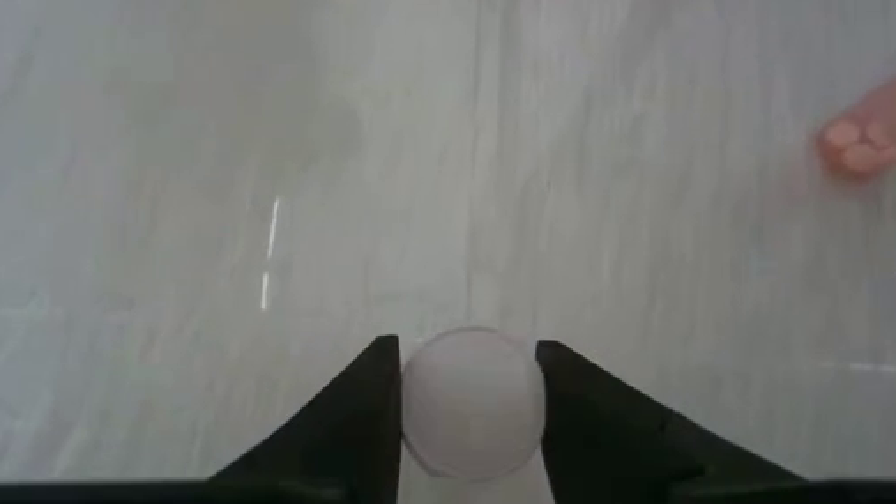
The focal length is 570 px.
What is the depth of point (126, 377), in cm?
15.8
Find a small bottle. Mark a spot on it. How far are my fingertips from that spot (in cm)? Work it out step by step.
Where the fingertips would meet: pixel (471, 364), depth ≈ 11.0 cm
Small bottle: pixel (470, 402), depth ≈ 9.3 cm
Forward = object depth − fingertip depth = 9.3 − 11.0 = -1.7 cm
Right of the fingertips ≈ -0.2 cm
Down from the fingertips ≈ 0.3 cm
Distance = √(forward² + right² + down²) = √((-1.7)² + (-0.2)² + 0.3²) = 1.7 cm
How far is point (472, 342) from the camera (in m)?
0.097
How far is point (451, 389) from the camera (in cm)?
9.3
